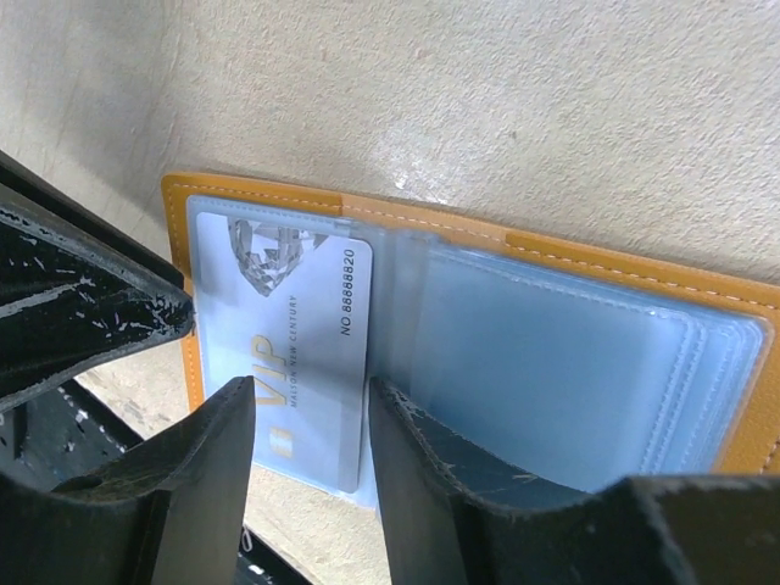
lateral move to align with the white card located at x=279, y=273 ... 0.008 metres to the left
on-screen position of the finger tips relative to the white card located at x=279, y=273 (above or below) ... below
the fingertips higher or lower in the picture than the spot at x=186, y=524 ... higher
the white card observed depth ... 0.147 metres
